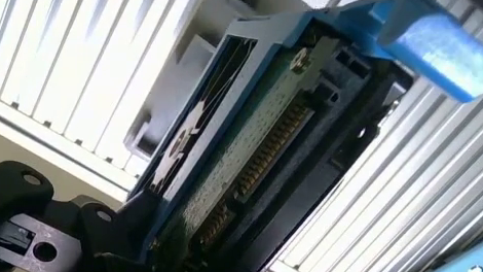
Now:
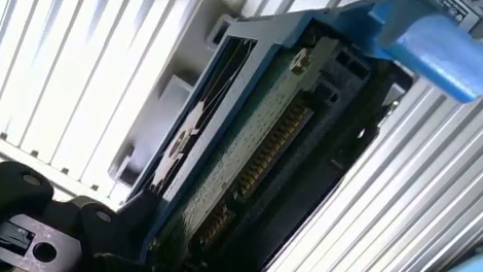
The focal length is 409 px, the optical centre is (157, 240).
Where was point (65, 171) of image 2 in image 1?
[78, 142]
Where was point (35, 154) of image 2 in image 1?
[48, 124]
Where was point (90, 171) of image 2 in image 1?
[105, 142]
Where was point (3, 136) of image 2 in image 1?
[15, 105]
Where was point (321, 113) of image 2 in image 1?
moved
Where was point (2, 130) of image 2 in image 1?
[14, 99]
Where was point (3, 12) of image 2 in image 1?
out of view
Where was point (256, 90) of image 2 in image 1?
on the gripper
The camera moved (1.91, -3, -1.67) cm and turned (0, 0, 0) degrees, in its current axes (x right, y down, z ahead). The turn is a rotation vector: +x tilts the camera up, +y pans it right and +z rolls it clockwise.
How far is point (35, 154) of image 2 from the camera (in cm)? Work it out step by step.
Match in image 1: (48, 124)
Lens distortion: small
Without the rotation = (48, 124) rotated by (0, 0, 0) degrees = (48, 124)
Disparity in y = 124 - 154 = -30 px
Pixels from centre = 124 - 240 = -116 px
Depth = (focal length * move down - pixels from centre * move ahead) / disparity = (409 * (-3) - (-116) * (-1.67)) / (-30) = (-1227 - 193.72) / (-30) = -1420.72 / (-30) = 47.4 cm
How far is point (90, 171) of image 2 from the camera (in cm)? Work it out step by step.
Match in image 1: (105, 142)
Lens distortion: small
Without the rotation = (105, 142) rotated by (0, 0, 0) degrees = (105, 142)
Disparity in y = 142 - 171 = -29 px
Pixels from centre = 142 - 240 = -98 px
Depth = (focal length * move down - pixels from centre * move ahead) / disparity = (409 * (-3) - (-98) * (-1.67)) / (-29) = (-1227 - 163.66) / (-29) = -1390.66 / (-29) = 48.0 cm
